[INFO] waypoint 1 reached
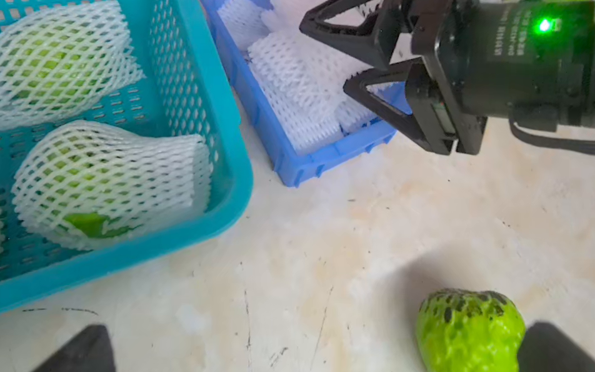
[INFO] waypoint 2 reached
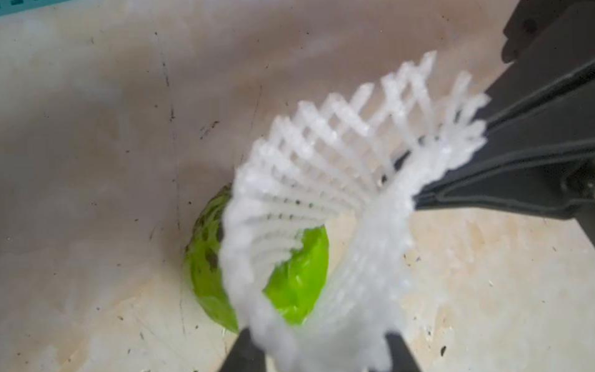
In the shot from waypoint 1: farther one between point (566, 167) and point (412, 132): Point (566, 167).
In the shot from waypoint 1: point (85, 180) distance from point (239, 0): 22 cm.
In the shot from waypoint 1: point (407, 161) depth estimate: 41 cm.
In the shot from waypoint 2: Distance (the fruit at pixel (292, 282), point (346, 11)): 21 cm.
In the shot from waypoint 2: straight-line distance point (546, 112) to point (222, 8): 23 cm.
